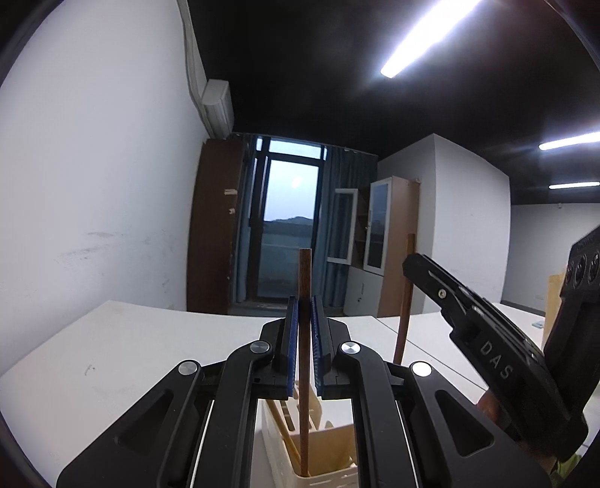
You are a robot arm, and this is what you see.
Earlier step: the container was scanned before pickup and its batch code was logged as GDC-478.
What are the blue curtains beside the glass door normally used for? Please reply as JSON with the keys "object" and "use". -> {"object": "curtains", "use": "blocking light and giving privacy"}
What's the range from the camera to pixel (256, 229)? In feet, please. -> 9.7
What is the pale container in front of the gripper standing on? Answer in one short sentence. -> The container is standing on the white table.
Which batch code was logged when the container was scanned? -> Batch code GDC-478
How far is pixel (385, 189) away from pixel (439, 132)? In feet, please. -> 3.3
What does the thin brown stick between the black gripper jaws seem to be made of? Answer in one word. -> Wood
